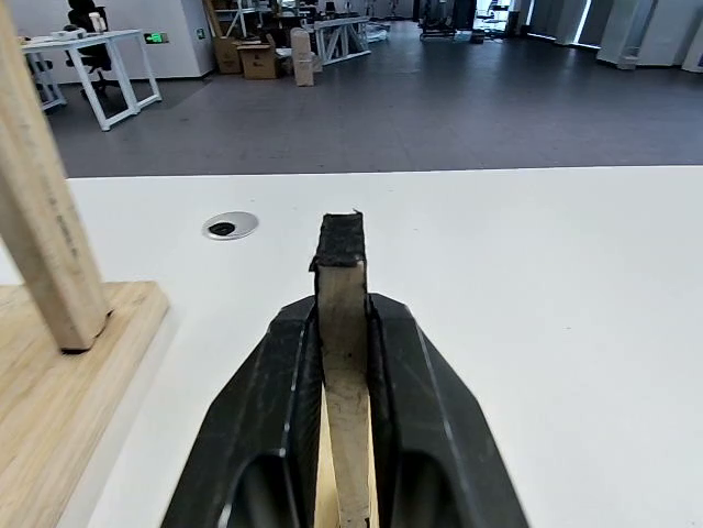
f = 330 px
(1) Of the two, the thin black-tipped crossbar at (342, 292) and the spot at (301, 198), which is closest to the camera?
Solution: the thin black-tipped crossbar at (342, 292)
(2) What's the distance between the spot at (656, 296) and the thin black-tipped crossbar at (342, 292)? [centimetres]
Solution: approx. 27.6 cm
(3) Tell me which of the spot at (291, 389) and the spot at (673, 473) is more distant from the lens.
Solution: the spot at (673, 473)
(4) So how far away from us is the spot at (656, 296) in this picture? [centimetres]
Solution: approx. 24.0 cm
(5) How much distance separates the camera from the spot at (342, 242)? [centimetres]
Solution: approx. 8.4 cm
(6) From the camera's viewpoint, is the spot at (33, 155) closer in than the spot at (522, 296)? Reply YES or NO.
Solution: YES
(7) How much is the distance from the spot at (301, 198) to the spot at (342, 242)? [centimetres]
Solution: approx. 27.7 cm
